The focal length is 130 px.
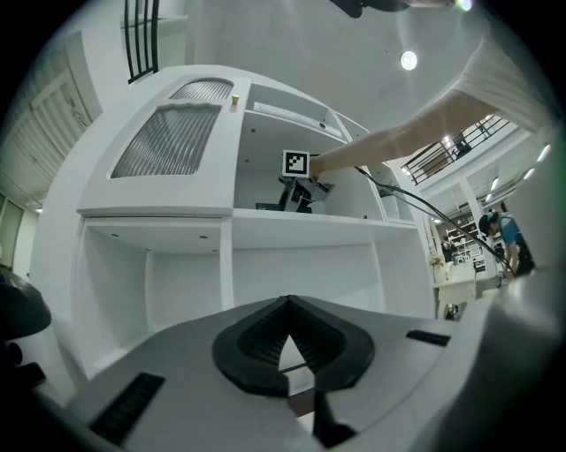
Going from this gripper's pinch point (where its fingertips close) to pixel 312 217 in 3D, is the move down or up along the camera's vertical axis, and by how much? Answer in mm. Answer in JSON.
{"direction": "up", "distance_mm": 73}

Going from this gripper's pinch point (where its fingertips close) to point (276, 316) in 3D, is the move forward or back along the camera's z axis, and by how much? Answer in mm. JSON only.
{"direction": "back", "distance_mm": 27}

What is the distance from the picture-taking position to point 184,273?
31.7 centimetres

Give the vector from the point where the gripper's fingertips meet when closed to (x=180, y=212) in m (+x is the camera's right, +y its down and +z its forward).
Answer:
(-0.153, -0.076, 0.048)

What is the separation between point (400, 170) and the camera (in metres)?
1.422

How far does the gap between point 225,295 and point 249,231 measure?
5.15 inches

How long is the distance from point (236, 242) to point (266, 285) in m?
0.169

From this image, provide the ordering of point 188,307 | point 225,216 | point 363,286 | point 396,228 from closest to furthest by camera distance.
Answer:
point 225,216 < point 188,307 < point 396,228 < point 363,286

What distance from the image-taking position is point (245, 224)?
0.728 feet

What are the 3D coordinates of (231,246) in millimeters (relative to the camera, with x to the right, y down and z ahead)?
(-75, 26, 178)

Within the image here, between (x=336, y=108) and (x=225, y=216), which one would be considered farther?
(x=336, y=108)

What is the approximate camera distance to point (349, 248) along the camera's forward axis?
1.847 ft

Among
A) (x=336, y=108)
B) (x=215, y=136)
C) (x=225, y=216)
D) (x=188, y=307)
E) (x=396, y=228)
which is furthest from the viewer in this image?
(x=336, y=108)

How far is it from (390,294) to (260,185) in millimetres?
793

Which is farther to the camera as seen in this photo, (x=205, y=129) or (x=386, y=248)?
(x=386, y=248)

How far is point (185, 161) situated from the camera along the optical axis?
0.178m

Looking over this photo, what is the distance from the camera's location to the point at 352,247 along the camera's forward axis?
22.42 inches

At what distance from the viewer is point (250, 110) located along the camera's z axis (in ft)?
0.966

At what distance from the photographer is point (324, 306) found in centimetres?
8.3

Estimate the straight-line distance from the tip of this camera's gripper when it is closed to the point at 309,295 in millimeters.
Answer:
369

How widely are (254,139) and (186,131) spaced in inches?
8.78

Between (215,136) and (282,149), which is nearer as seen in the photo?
(215,136)

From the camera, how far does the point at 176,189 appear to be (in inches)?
6.11

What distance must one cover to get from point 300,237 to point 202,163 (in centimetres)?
26.4

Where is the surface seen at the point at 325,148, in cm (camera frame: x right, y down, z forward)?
(14.6, -29.2, 43.4)

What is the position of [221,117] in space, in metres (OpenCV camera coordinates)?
(-0.142, -0.249, 0.231)

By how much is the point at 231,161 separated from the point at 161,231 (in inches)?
6.39
